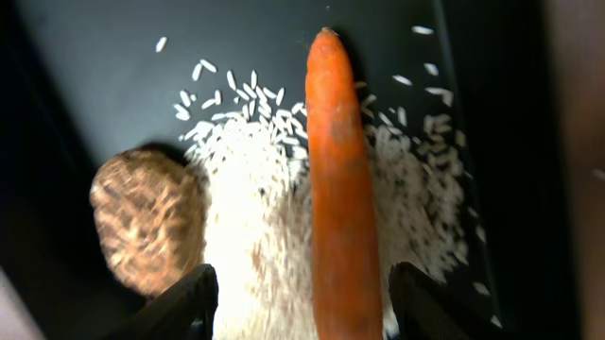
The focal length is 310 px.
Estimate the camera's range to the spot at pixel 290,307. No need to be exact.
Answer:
6 in
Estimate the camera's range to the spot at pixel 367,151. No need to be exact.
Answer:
5 in
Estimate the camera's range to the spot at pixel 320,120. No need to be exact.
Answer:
4 in
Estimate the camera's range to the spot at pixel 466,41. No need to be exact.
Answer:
4 in
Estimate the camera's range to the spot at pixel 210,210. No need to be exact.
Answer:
5 in
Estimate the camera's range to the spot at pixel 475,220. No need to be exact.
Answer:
5 in
